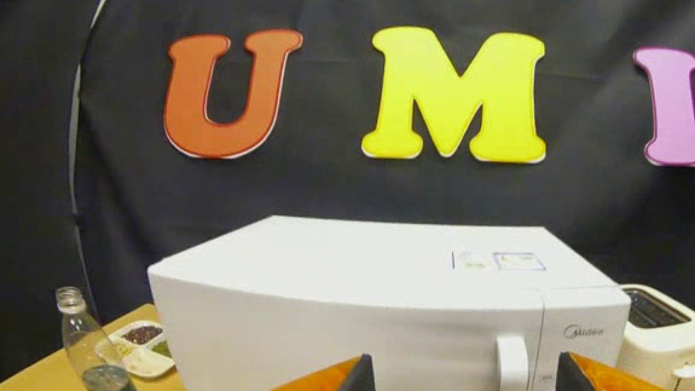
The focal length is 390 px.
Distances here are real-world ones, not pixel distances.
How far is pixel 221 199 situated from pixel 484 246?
1.764ft

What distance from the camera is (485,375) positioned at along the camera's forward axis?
0.833 ft

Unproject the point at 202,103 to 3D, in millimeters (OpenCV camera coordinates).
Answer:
(-315, -206, 751)

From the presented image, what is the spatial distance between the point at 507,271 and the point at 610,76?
0.577 metres

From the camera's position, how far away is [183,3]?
75.2 centimetres

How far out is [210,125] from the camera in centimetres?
75.0

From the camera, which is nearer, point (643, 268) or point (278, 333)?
point (278, 333)

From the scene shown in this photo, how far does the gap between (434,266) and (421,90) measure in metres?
0.473

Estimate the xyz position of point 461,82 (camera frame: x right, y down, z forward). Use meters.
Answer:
(0.206, -0.245, 0.684)

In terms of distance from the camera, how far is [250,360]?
0.287 metres

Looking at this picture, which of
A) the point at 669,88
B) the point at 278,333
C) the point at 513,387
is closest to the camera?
the point at 513,387

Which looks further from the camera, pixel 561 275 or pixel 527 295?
pixel 561 275

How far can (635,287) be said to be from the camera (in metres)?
0.415

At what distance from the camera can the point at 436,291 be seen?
0.274 m

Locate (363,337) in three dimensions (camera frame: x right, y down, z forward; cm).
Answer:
(0.6, 11.4, 26.2)

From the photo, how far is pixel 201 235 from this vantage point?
760 millimetres

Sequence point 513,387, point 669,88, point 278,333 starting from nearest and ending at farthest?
point 513,387 < point 278,333 < point 669,88

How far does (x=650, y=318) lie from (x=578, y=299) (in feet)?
0.655

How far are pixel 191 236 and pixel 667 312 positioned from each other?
82.9 centimetres

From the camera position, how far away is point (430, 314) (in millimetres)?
251

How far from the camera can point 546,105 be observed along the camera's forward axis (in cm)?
64.2

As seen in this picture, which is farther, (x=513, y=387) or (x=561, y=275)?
(x=561, y=275)

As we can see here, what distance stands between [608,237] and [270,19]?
0.849m
